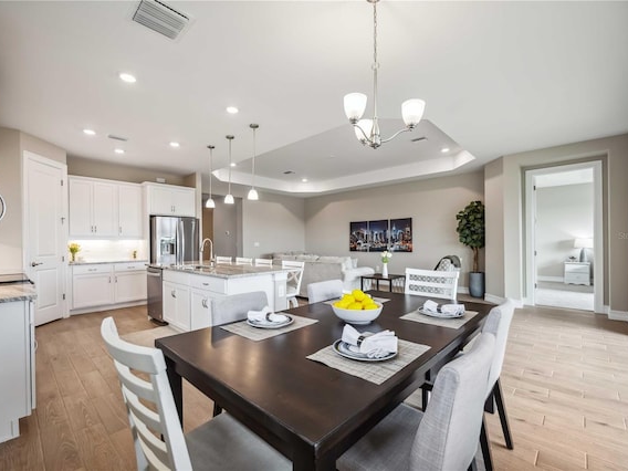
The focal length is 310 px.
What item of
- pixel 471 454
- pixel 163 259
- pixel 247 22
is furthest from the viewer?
pixel 163 259

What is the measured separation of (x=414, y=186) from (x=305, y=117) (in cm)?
492

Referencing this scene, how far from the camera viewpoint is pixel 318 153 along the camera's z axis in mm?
5964

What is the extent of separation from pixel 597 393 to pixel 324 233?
7.54m

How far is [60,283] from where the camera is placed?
15.0 feet

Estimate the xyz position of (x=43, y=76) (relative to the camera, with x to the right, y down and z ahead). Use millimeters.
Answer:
(-2399, -1406, 2641)

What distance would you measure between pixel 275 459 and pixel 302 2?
2.36m

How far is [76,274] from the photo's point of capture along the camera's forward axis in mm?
4819

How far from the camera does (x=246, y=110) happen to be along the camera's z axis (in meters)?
3.39

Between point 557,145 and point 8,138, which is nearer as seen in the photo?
point 8,138

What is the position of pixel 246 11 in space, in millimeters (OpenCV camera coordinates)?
(-437, -1430, 1947)

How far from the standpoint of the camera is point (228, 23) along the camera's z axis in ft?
6.73

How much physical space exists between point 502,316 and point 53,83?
3933mm

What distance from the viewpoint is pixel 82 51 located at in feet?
7.54

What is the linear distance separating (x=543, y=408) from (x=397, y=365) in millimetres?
1944

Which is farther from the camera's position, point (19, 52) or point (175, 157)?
point (175, 157)

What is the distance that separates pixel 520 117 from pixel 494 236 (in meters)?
2.54

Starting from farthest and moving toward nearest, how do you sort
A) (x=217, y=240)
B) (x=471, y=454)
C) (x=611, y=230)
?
1. (x=217, y=240)
2. (x=611, y=230)
3. (x=471, y=454)

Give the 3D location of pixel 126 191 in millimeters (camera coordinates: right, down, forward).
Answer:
(-3472, -807, 5562)

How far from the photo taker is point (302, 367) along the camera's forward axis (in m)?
1.10

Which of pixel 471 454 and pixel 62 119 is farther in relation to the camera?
pixel 62 119

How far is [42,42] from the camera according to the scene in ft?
7.18

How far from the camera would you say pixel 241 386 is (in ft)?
3.13
